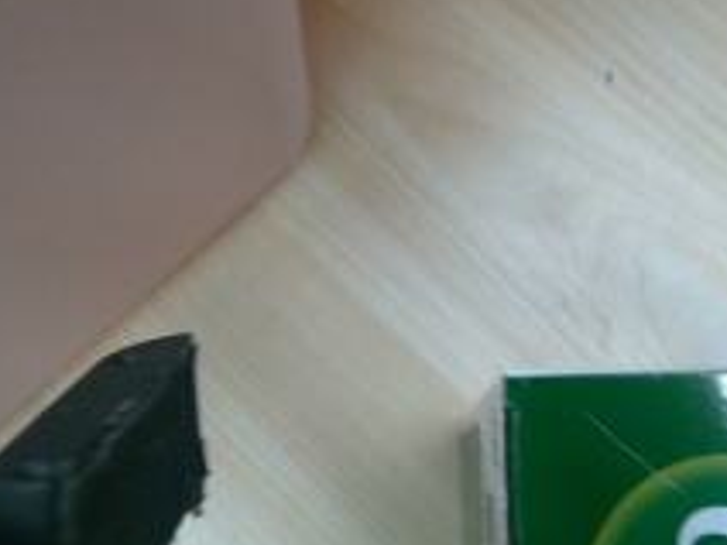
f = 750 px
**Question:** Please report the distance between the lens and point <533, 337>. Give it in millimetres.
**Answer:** 210 mm

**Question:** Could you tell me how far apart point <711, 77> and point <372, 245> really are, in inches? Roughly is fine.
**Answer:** 5 in

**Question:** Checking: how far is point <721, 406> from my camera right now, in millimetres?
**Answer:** 126 mm

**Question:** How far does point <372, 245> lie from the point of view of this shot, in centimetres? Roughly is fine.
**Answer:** 22 cm

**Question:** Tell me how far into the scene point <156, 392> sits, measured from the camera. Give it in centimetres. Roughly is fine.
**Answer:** 8 cm

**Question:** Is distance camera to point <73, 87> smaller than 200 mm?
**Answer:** yep

